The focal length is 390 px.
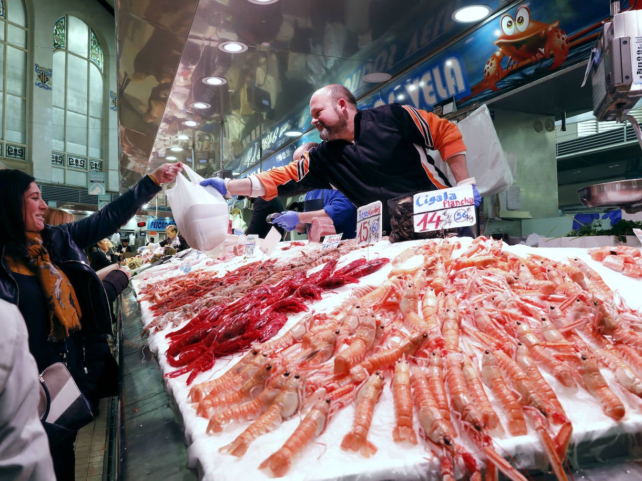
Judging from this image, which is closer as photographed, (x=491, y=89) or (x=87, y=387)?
(x=87, y=387)

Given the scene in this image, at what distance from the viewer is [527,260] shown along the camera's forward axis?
187 centimetres

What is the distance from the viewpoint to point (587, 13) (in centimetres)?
326

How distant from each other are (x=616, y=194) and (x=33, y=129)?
19722 mm

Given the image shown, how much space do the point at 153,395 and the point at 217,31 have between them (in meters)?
3.63

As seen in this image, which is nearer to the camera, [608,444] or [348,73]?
[608,444]

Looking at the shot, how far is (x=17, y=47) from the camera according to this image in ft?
48.0

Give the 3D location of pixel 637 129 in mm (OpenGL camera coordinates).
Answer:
(1806, 635, -2193)

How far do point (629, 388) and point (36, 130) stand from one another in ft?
66.2

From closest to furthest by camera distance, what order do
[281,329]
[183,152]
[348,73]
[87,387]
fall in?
[281,329] → [87,387] → [348,73] → [183,152]

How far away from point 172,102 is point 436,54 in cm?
373

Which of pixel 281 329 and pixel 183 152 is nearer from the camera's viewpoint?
pixel 281 329

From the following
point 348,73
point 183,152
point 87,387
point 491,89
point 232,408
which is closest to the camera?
point 232,408

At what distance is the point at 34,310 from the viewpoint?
1943mm

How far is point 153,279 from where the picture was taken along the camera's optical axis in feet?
14.2

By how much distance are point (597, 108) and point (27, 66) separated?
19217 millimetres

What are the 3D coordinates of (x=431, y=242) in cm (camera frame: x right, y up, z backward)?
(68, -1, -236)

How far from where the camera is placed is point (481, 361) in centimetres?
113

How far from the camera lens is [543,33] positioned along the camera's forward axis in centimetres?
362

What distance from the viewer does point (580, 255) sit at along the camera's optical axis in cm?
215

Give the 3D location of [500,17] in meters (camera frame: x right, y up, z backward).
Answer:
(1.81, 2.26, -3.91)

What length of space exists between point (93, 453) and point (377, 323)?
312 cm

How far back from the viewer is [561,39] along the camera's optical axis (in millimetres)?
3518
